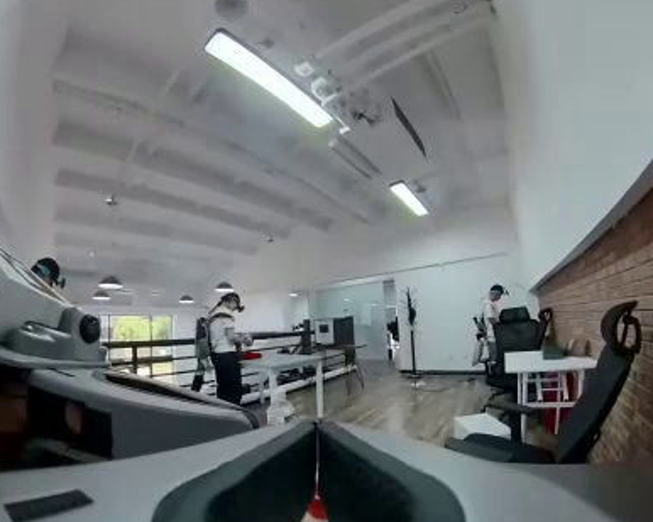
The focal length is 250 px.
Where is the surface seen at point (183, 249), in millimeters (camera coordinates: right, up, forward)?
(-3364, 345, 5561)

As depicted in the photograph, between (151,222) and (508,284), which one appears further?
(151,222)

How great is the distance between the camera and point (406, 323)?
4.862 m

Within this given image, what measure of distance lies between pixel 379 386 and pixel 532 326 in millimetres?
2587

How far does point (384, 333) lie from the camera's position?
5093 mm

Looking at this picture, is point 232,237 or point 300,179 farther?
point 232,237

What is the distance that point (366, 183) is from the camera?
4394mm

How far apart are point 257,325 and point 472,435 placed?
4825 mm

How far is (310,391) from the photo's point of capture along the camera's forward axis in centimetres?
401.6

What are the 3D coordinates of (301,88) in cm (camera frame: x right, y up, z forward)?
(-18.6, 139.1, 188.4)

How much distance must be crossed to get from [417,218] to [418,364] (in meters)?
2.941

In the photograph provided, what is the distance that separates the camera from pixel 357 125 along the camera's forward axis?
2.181m

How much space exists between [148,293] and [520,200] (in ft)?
23.054

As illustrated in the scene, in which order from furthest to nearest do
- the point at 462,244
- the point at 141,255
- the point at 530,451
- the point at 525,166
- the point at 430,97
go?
the point at 141,255 → the point at 462,244 → the point at 430,97 → the point at 525,166 → the point at 530,451

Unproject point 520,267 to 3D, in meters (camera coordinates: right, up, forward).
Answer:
(3.318, -0.031, 3.808)

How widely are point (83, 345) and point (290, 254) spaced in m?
6.494

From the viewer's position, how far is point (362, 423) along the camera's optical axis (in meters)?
2.474

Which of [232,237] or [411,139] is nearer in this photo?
[411,139]

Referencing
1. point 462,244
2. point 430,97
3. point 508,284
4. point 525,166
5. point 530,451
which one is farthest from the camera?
point 462,244

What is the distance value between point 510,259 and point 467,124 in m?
2.563

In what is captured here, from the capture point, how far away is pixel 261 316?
5.360 m

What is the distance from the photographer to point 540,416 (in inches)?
71.55

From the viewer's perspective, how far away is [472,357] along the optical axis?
13.085ft
